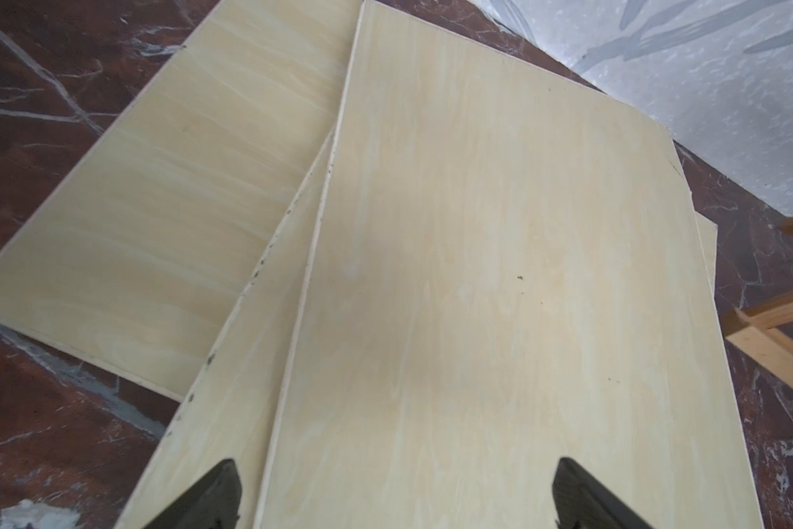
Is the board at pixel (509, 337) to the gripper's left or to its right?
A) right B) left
A)
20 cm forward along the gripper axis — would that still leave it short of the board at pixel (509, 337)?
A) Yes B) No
B)
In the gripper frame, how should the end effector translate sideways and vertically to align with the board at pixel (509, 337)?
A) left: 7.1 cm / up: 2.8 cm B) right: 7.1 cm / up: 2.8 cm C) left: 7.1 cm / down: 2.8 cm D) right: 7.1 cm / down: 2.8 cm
D)
